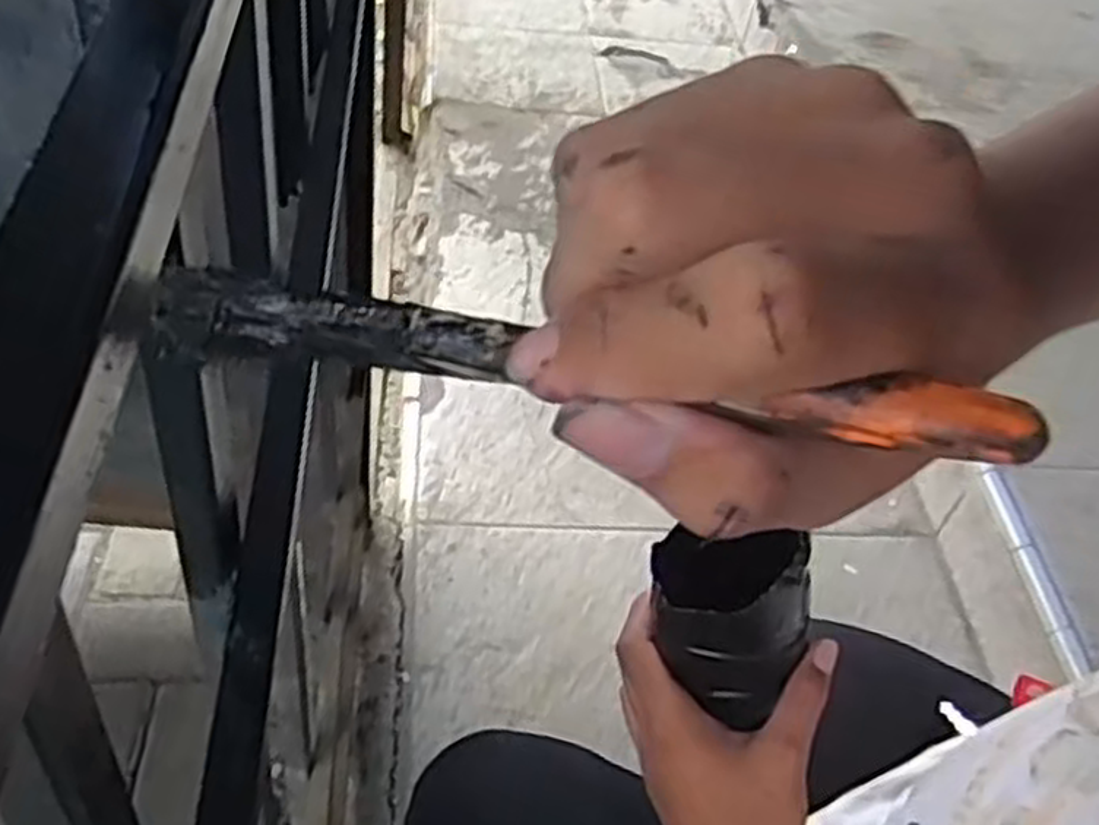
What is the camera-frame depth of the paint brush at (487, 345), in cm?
18.6
